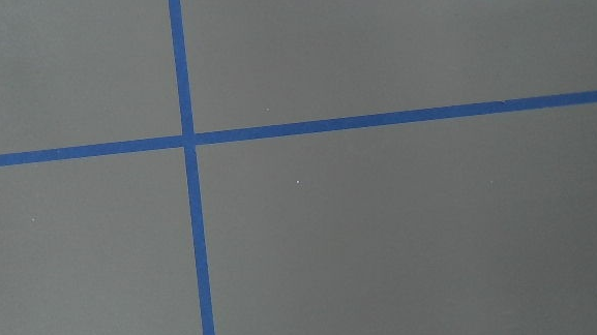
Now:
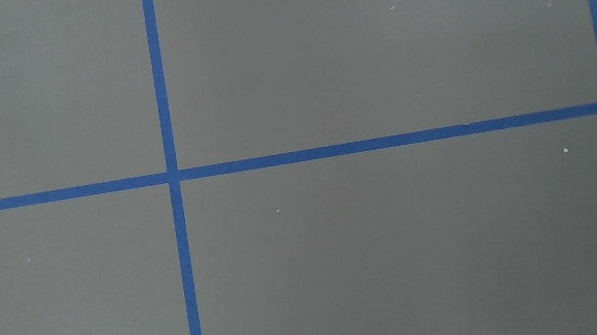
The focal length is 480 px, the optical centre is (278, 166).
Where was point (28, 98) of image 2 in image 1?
[37, 49]
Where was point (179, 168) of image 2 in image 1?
[195, 131]
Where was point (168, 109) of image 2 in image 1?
[186, 68]
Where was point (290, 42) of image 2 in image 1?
[319, 3]
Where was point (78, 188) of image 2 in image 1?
[87, 147]
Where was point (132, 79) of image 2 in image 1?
[150, 33]
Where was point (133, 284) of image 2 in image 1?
[143, 251]
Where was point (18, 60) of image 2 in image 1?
[27, 7]
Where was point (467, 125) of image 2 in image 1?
[501, 102]
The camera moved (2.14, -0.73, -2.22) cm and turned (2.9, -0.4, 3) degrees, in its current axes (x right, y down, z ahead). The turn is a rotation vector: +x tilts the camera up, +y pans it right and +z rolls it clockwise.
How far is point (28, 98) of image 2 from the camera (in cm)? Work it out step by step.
Same point in image 1: (37, 49)
Lens distortion: small
Corrected for the turn = (37, 49) rotated by (-2.9, 0.4, -3) degrees = (39, 87)
Disparity in x = 39 - 28 = 11 px
Pixels from centre = 39 - 278 = -239 px
Depth = (focal length * move right - pixels from centre * move ahead) / disparity = (480 * 2.14 - (-239) * (-2.22)) / 11 = (1027.2 - 530.58) / 11 = 496.62 / 11 = 45.1 cm
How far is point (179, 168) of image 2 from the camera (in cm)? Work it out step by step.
Same point in image 1: (195, 131)
Lens distortion: small
Corrected for the turn = (195, 131) rotated by (-2.9, 0.4, -3) degrees = (198, 160)
Disparity in x = 198 - 179 = 19 px
Pixels from centre = 198 - 278 = -80 px
Depth = (focal length * move right - pixels from centre * move ahead) / disparity = (480 * 2.14 - (-80) * (-2.22)) / 19 = (1027.2 - 177.6) / 19 = 849.6 / 19 = 44.7 cm
